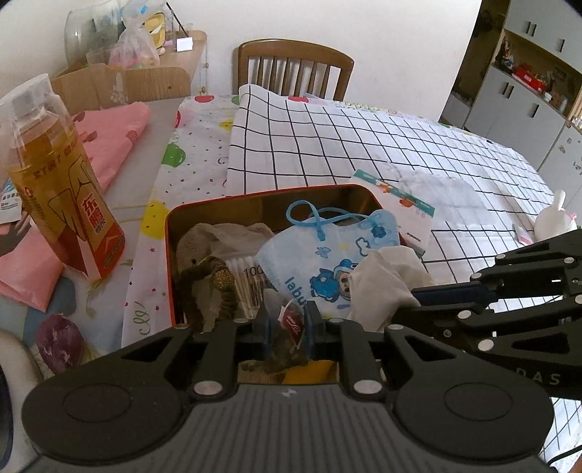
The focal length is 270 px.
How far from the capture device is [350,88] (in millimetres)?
1114

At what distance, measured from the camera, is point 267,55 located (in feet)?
2.849

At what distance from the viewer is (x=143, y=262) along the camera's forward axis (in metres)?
0.231

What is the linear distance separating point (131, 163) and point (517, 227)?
632mm

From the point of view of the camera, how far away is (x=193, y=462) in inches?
1.36

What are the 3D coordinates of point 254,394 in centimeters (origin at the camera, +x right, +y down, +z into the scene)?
(-0.8, 3.5, 5.6)

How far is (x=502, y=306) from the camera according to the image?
25.2 centimetres

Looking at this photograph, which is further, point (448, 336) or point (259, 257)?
point (259, 257)

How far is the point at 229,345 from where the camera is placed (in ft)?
0.267

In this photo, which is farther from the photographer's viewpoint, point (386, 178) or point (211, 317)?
point (386, 178)

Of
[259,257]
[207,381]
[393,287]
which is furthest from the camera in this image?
[259,257]

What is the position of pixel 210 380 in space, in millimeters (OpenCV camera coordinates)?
(-20, 35, 61)

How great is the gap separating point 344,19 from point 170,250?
1.175 meters

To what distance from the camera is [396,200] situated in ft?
0.995

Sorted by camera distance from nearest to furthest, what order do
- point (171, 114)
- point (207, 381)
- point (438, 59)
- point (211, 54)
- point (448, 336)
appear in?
point (207, 381) → point (448, 336) → point (171, 114) → point (211, 54) → point (438, 59)

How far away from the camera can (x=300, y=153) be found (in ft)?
1.219

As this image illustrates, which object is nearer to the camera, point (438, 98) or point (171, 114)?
point (171, 114)

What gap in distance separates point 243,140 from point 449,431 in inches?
14.96

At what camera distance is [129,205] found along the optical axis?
27.6cm

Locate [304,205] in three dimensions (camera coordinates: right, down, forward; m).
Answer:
(0.014, -0.033, 0.247)

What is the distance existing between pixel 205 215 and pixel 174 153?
180mm

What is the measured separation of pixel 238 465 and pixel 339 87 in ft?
3.747

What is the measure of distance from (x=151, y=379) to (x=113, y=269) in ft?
0.707
